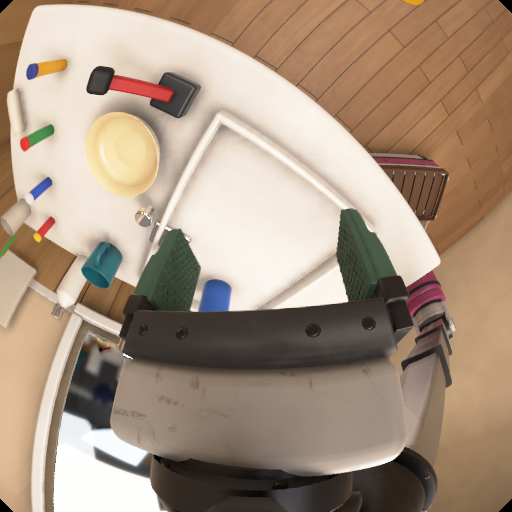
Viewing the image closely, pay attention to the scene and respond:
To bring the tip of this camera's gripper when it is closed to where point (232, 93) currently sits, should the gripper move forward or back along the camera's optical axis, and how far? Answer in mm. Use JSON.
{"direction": "forward", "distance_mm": 104}

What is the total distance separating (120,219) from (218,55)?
0.380 m

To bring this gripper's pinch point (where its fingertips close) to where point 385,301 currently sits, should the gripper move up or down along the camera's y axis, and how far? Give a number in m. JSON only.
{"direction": "down", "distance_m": 0.026}

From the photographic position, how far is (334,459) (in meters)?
0.032

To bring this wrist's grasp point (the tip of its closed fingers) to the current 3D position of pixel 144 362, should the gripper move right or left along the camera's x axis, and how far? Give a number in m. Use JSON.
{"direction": "left", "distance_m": 0.043}

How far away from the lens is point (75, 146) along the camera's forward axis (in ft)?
0.885

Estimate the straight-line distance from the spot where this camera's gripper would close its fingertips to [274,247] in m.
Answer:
0.318

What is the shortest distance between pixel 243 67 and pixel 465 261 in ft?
7.437

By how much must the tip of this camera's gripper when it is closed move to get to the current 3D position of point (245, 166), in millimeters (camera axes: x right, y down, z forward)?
(-21, -135, 190)

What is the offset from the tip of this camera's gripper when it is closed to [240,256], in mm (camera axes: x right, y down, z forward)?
(-38, 10, 340)

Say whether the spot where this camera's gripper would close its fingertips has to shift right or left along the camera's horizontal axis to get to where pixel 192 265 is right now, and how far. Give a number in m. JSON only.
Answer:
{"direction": "left", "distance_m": 0.046}

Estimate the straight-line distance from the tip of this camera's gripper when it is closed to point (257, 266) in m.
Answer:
0.363

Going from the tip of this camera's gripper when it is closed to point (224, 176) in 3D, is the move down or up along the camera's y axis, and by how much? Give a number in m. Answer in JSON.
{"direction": "up", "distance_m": 0.124}

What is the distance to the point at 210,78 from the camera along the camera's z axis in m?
0.218

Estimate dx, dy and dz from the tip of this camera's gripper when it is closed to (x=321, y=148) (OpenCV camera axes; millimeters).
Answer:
(98, -157, 158)

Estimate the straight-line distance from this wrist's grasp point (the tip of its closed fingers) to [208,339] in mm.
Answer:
79

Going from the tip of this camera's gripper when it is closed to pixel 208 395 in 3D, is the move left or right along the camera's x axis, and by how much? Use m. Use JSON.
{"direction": "left", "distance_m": 0.017}

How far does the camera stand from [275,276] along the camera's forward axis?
1.695 ft

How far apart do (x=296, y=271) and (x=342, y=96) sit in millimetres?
987

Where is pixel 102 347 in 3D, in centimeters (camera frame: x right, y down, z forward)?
(-55.0, 32.8, 57.3)
